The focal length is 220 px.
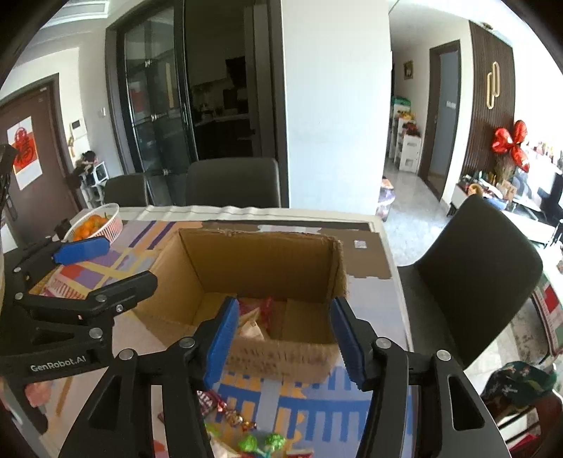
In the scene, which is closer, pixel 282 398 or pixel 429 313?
pixel 282 398

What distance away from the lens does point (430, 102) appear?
2102 mm

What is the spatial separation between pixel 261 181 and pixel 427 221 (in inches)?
75.93

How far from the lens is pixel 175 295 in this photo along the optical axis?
0.290 meters

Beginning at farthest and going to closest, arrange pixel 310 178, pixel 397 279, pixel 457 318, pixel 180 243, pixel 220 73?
1. pixel 220 73
2. pixel 310 178
3. pixel 457 318
4. pixel 397 279
5. pixel 180 243

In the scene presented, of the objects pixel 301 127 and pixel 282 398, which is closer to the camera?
pixel 282 398

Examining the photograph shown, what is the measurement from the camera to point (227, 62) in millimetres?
2436

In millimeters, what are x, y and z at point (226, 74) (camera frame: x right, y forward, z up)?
(-917, 2555, 2642)

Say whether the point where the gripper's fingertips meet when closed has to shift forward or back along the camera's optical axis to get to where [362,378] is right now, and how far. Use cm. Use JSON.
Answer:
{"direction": "back", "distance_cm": 6.5}

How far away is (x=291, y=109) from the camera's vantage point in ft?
3.512

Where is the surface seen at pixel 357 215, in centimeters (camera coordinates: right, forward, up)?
(20.8, 59.3, 7.9)

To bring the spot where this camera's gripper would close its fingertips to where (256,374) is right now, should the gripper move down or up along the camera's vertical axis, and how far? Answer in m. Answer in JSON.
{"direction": "down", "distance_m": 0.137}

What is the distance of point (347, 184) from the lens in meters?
1.302

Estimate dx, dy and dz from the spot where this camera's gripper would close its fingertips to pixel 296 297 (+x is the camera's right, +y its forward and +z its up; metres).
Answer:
(0.018, 0.223, -0.054)

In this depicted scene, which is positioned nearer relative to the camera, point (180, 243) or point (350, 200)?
point (180, 243)

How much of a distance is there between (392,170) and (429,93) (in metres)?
1.429

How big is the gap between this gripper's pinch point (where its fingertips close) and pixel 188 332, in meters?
0.117

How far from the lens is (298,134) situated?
1.161 meters

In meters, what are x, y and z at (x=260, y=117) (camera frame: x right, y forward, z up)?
(-0.166, 1.324, 0.867)

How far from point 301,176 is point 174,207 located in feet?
2.825

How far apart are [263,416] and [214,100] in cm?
391.1

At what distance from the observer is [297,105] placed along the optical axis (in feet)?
3.446

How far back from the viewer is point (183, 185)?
170.5 centimetres

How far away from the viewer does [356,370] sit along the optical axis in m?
0.070

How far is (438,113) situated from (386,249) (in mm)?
3232

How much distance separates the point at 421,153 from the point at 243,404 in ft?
11.843

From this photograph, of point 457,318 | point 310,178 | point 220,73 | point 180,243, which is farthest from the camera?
point 220,73
